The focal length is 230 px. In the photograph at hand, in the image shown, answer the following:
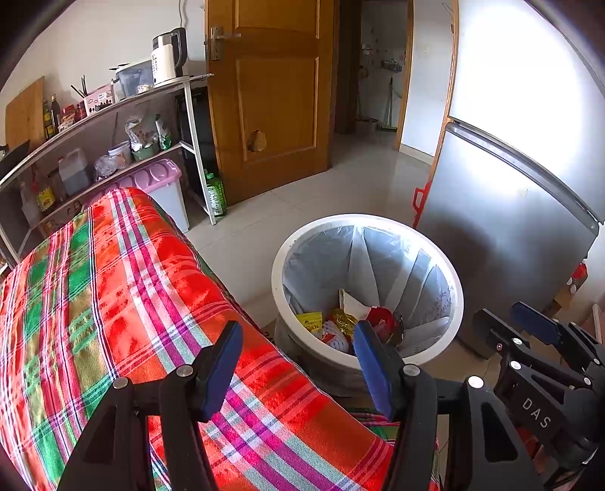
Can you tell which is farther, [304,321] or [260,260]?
[260,260]

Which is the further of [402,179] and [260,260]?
[402,179]

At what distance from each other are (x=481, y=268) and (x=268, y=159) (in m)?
1.161

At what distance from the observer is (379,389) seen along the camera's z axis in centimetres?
7.2

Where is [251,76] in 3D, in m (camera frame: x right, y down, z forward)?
(-0.236, -0.909, 0.833)

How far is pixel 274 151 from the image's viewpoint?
47.58 inches

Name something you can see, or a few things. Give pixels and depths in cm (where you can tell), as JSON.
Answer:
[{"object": "pink-lidded box", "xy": [163, 189], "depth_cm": 84.2}, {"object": "white trash bin", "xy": [369, 223], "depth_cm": 35.2}, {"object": "wooden door", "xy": [272, 98], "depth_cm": 99.0}, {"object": "shelf rack", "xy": [114, 125]}]

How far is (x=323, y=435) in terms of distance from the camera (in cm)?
11.4

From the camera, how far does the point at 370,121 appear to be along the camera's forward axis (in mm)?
2566

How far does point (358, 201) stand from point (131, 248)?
127.3 cm

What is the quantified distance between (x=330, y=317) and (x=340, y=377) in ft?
0.538

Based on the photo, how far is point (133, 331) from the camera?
15.5 centimetres

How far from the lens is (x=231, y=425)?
116 millimetres

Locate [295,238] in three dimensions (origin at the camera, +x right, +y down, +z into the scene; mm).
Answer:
(-6, -35, 312)

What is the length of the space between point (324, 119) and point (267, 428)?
1.563m

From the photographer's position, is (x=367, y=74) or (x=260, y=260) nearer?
(x=260, y=260)

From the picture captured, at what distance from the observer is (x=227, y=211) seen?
1.203 meters

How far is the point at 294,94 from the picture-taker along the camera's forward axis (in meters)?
1.045
